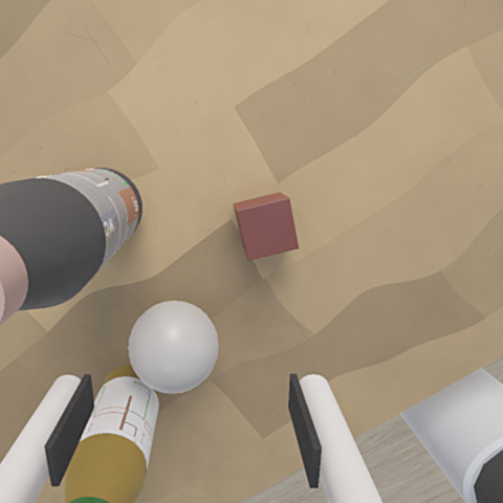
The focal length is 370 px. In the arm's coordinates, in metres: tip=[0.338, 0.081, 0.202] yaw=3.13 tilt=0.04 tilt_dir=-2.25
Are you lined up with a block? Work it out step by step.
Block: at (266, 225)
Going straight down, the gripper lands at: (198, 274)
Error right in the image ≈ 0.041 m
Error up in the image ≈ 0.039 m
Image right, in the arm's axes = (cos(yaw), sin(yaw)) = (cos(3.13), sin(3.13)) = (-1.000, 0.012)
Image up, in the arm's axes = (-sin(yaw), cos(yaw)) = (-0.012, -1.000)
Move = error right * image right + error up * image up = 0.041 * (-1.000, 0.012) + 0.039 * (-0.012, -1.000) = (-0.041, -0.039) m
New position = tip + move = (0.338, 0.081) + (-0.041, -0.039) = (0.297, 0.042) m
Distance to move = sqrt((-0.041)^2 + (-0.039)^2) = 0.057 m
Lined up (within 0.02 m)? 0.057 >= 0.02, so no
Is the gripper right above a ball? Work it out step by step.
Ball: at (173, 347)
Going straight down, the gripper lands at: (198, 274)
Error right in the image ≈ -0.014 m
Error up in the image ≈ -0.025 m
Image right, in the arm's axes = (cos(yaw), sin(yaw)) = (cos(3.13), sin(3.13)) = (-1.000, 0.012)
Image up, in the arm's axes = (-sin(yaw), cos(yaw)) = (-0.012, -1.000)
Move = error right * image right + error up * image up = -0.014 * (-1.000, 0.012) + (-0.025) * (-0.012, -1.000) = (0.014, 0.025) m
New position = tip + move = (0.338, 0.081) + (0.014, 0.025) = (0.352, 0.106) m
Distance to move = sqrt(0.014^2 + 0.025^2) = 0.029 m
Lined up (within 0.02 m)? 0.029 >= 0.02, so no
